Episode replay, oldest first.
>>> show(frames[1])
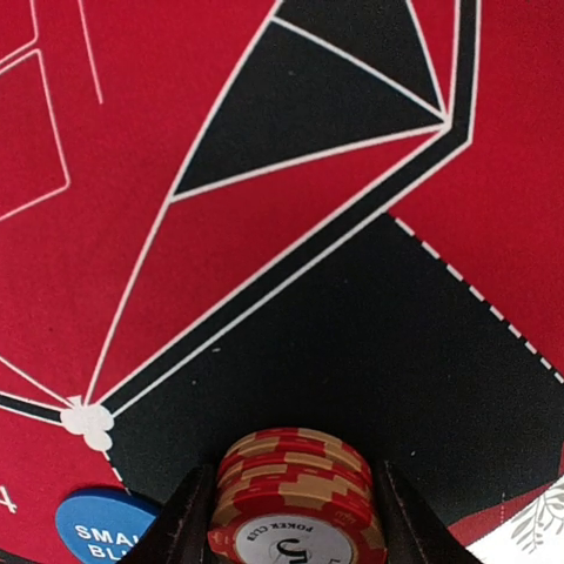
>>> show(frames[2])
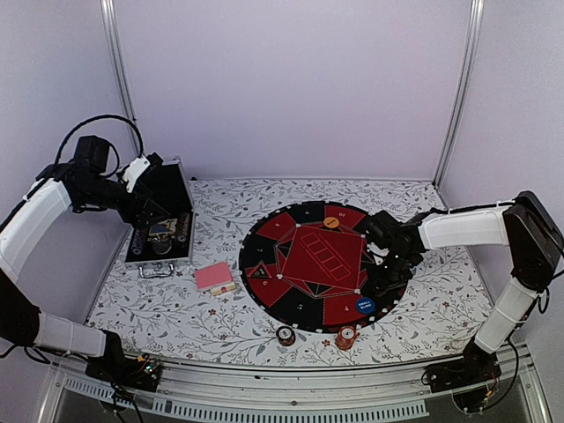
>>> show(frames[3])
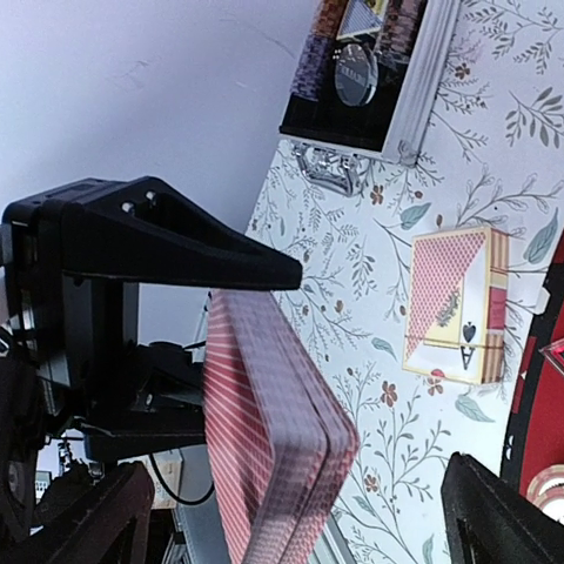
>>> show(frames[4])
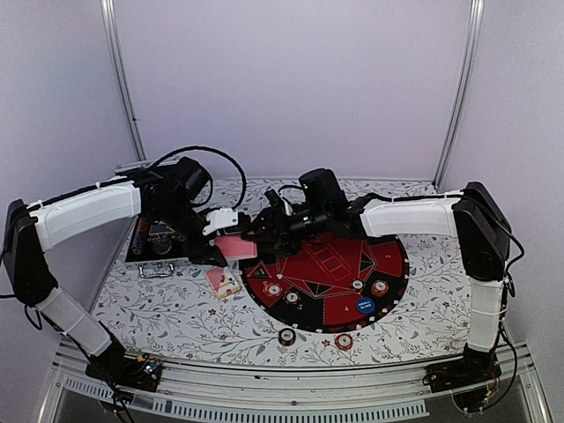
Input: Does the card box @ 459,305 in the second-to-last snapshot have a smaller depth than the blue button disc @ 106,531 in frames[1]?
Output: no
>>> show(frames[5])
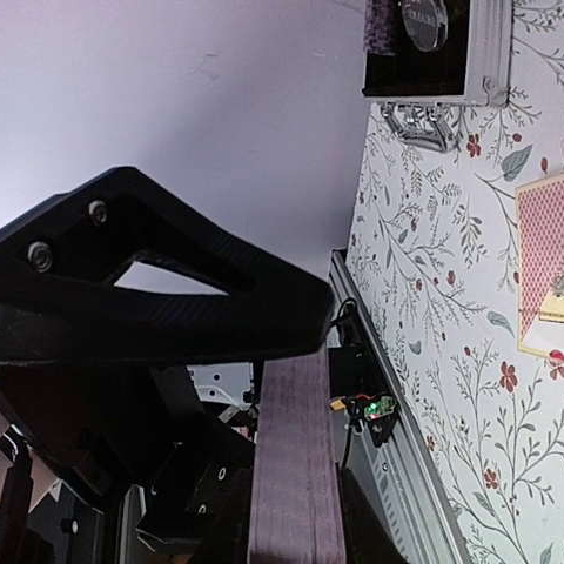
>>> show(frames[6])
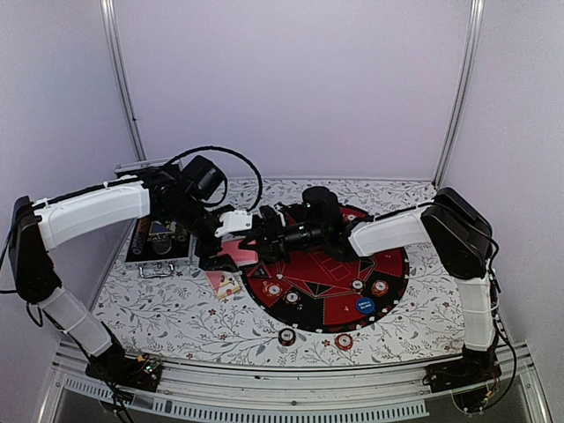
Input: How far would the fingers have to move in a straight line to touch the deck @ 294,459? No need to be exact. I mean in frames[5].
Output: 28 millimetres
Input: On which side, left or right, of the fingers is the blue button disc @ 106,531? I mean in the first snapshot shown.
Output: left
